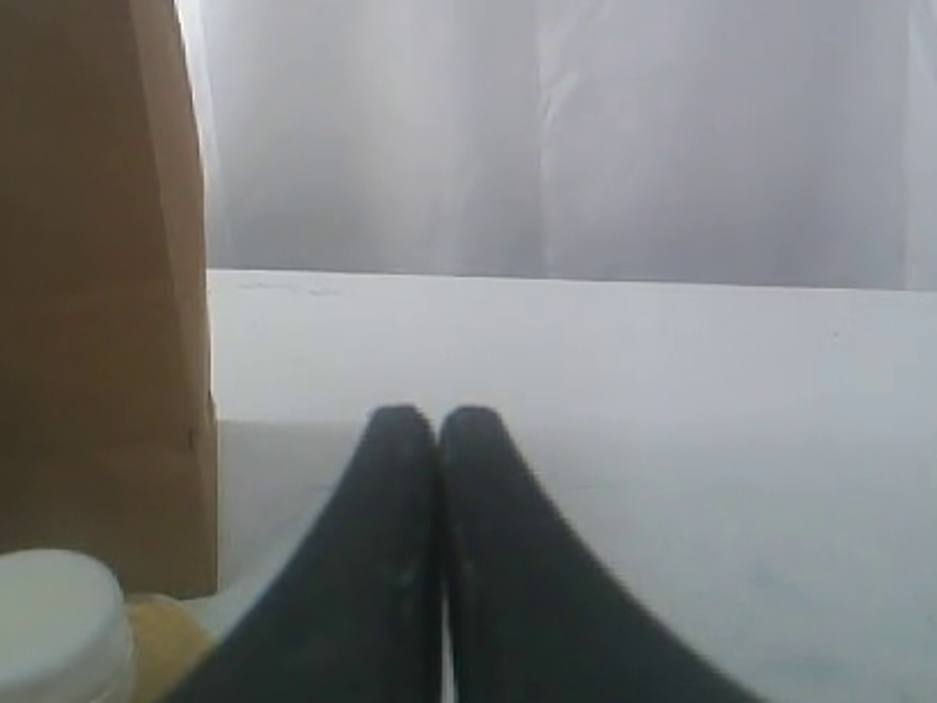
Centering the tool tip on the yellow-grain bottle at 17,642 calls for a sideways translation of 71 mm to the left.
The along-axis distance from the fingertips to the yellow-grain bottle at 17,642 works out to 62 mm.
